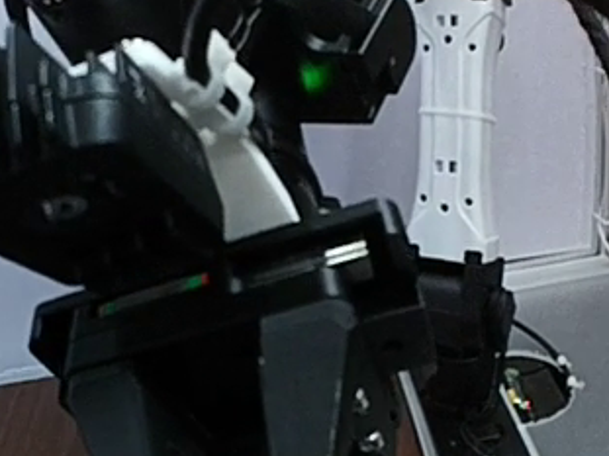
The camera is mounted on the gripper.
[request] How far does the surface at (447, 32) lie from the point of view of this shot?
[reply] About 0.445 meters.
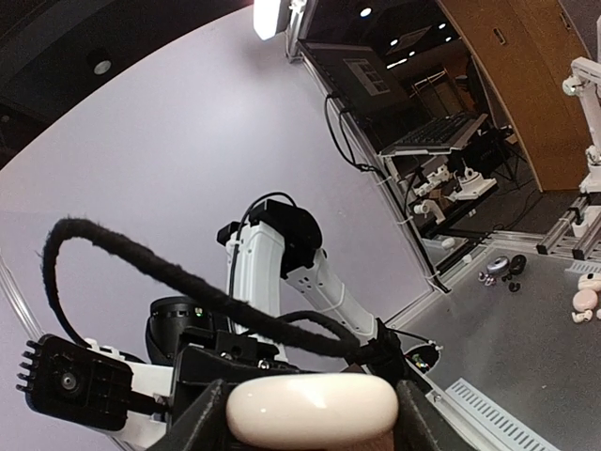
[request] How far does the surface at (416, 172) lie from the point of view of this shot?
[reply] About 0.769 meters.
